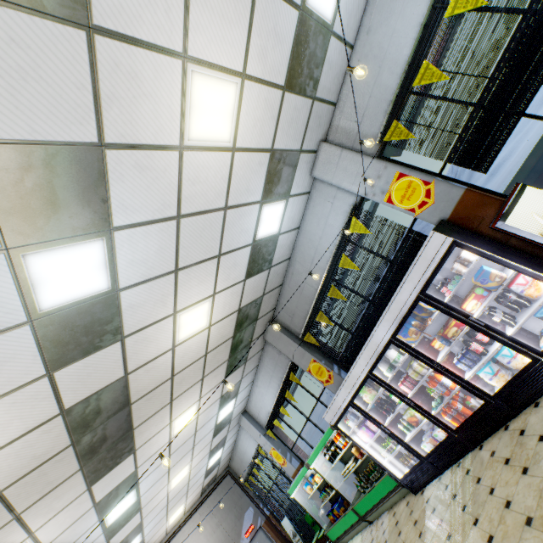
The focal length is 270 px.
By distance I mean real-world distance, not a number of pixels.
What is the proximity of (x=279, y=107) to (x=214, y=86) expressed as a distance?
4.33 ft

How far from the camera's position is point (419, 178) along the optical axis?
4664mm

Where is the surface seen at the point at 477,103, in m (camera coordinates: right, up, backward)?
(3.06, 2.51, -4.04)

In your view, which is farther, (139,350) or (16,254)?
(139,350)

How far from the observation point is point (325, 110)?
5.16 meters

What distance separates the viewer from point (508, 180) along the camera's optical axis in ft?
55.7

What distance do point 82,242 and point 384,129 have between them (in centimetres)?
513

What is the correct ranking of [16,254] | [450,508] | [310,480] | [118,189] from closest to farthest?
1. [16,254]
2. [118,189]
3. [450,508]
4. [310,480]

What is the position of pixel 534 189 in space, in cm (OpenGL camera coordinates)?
(356, 111, -369)

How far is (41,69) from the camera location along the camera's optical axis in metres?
2.05

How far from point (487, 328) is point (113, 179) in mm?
5237

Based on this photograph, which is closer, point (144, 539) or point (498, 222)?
point (498, 222)

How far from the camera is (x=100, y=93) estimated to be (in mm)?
2400

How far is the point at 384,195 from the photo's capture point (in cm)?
509

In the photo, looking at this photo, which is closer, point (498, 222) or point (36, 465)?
point (498, 222)

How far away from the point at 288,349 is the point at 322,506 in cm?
532

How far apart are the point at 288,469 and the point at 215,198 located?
10.4m

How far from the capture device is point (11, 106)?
79.8 inches

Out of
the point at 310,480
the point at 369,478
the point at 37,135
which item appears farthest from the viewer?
the point at 310,480

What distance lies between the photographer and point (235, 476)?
1346 cm

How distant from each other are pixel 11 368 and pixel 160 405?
3392 mm

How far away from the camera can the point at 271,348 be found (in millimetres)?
8891

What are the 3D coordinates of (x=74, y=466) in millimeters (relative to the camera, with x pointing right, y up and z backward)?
(-3332, -3289, -4586)
